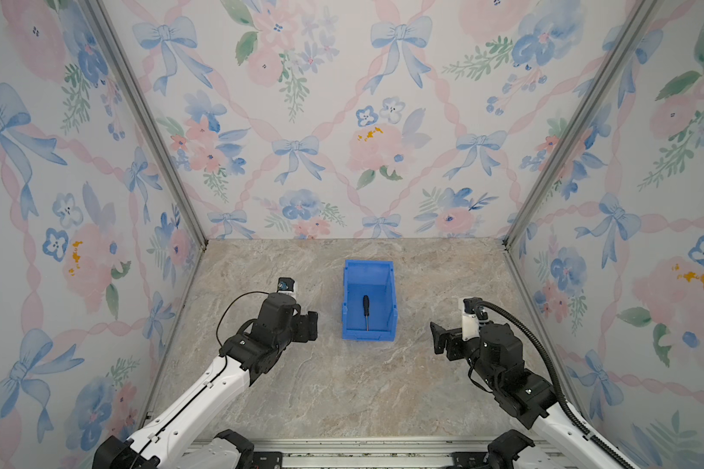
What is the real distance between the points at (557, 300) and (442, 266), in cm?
36.1
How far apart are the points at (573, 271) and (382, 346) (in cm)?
59.6
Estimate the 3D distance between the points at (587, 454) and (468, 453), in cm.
34.4
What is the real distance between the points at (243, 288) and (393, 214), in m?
0.593
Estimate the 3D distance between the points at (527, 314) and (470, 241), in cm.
33.6
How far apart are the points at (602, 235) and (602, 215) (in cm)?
5.3
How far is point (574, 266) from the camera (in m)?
0.930
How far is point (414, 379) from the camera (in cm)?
89.8
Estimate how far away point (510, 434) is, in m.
0.686
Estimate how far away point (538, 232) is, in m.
1.107
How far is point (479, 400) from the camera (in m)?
0.858
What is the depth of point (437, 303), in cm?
105.3
